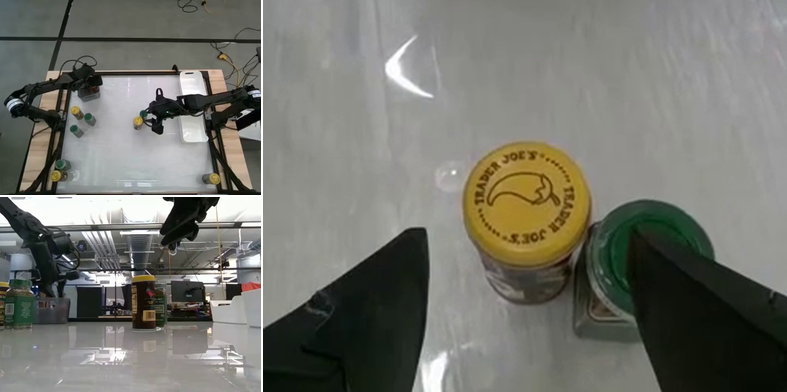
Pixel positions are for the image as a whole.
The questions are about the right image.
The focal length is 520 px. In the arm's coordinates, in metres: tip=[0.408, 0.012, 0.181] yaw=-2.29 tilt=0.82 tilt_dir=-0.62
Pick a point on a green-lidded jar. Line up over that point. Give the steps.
Green-lidded jar: at (613, 254)
Where the gripper would land: (548, 352)
Error right in the image ~ 0.025 m
Error up in the image ~ 0.021 m
Image right, in the arm's axes = (cos(yaw), sin(yaw)) = (cos(-2.29), sin(-2.29)) = (-0.659, -0.752)
Image up, in the arm's axes = (-sin(yaw), cos(yaw)) = (0.752, -0.659)
Move = error right * image right + error up * image up = 0.025 * (-0.659, -0.752) + 0.021 * (0.752, -0.659) = (-0.001, -0.033) m
Goal = tip + move = (0.408, 0.012) + (-0.001, -0.033) = (0.407, -0.021) m
Length of the move = sqrt((-0.001)**2 + (-0.033)**2) = 0.033 m
Already lined up (within 0.02 m)? 0.033 >= 0.02, so no
